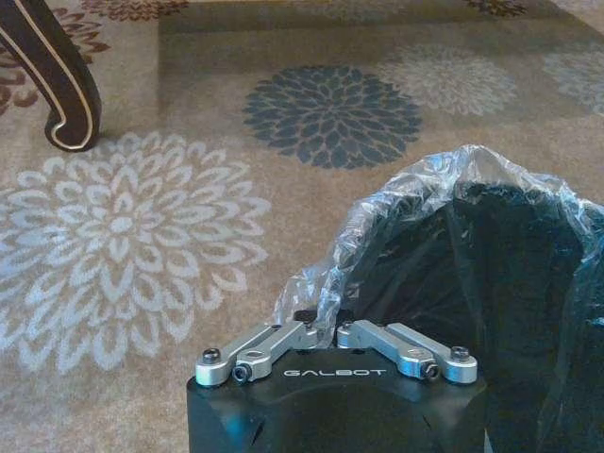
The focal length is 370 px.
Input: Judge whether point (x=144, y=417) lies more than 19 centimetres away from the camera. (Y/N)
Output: Y.
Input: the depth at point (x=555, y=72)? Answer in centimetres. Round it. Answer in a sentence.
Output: The depth of point (x=555, y=72) is 96 centimetres.
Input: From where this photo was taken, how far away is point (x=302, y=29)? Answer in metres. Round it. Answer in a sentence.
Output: From the viewpoint of this photo, point (x=302, y=29) is 1.02 metres away.
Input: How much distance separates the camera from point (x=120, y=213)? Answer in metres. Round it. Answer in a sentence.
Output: The distance from the camera to point (x=120, y=213) is 0.58 metres.
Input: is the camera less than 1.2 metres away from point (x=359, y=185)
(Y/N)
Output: Y.
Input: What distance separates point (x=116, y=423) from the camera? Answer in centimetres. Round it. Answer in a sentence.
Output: Point (x=116, y=423) is at a depth of 40 centimetres.
